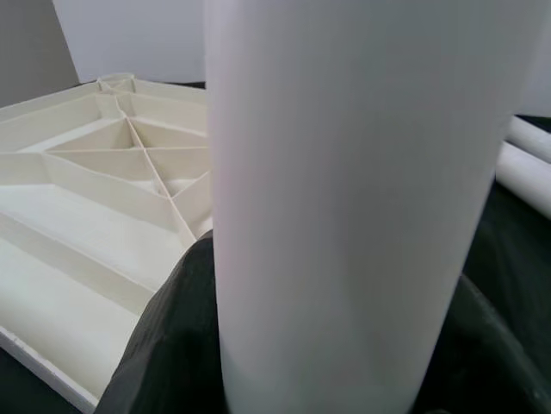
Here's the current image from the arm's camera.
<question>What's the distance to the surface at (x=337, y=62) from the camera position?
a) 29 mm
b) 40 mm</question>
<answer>b)</answer>
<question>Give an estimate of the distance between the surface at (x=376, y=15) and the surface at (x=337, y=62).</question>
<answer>6 mm</answer>
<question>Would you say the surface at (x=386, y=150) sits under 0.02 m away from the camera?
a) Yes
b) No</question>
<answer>b)</answer>
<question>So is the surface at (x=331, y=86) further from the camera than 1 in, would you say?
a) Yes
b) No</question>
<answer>a)</answer>
